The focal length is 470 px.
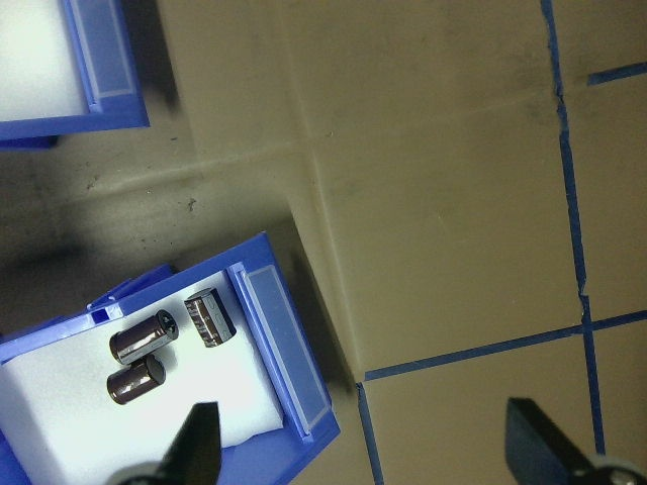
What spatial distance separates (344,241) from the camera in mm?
436

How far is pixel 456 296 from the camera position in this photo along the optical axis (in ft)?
1.491

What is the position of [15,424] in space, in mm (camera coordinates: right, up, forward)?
(-278, -163, 414)

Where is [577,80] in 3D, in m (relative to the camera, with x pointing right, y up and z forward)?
(0.219, 0.142, 0.409)

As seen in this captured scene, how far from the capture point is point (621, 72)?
409 mm

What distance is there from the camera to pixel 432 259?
0.446 metres

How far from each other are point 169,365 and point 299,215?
0.578 ft

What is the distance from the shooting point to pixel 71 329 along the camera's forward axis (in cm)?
31.0

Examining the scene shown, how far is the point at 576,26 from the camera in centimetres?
40.0

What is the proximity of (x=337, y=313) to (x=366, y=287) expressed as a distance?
1.48 inches

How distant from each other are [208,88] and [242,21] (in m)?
0.062

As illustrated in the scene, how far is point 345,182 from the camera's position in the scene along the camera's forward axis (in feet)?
1.383

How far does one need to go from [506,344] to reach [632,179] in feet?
0.634

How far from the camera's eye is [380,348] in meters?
0.462

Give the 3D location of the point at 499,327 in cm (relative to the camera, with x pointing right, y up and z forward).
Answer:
(17.1, -8.5, 46.4)

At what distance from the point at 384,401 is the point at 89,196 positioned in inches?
13.51

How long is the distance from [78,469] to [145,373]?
0.132 m

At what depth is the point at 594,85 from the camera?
0.410 m
